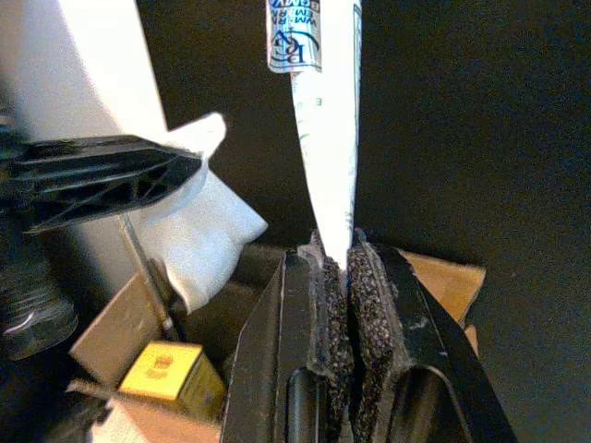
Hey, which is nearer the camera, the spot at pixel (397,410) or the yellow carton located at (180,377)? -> The spot at pixel (397,410)
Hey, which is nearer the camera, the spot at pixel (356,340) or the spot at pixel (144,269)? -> The spot at pixel (356,340)
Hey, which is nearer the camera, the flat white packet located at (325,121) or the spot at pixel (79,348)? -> The flat white packet located at (325,121)
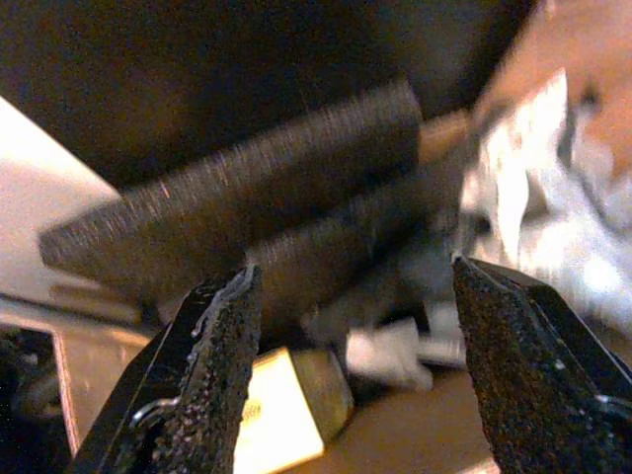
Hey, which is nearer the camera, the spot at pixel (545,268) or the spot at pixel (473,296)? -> The spot at pixel (473,296)
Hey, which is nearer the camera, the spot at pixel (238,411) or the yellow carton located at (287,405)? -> The spot at pixel (238,411)
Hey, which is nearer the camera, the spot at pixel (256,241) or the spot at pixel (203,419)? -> The spot at pixel (203,419)
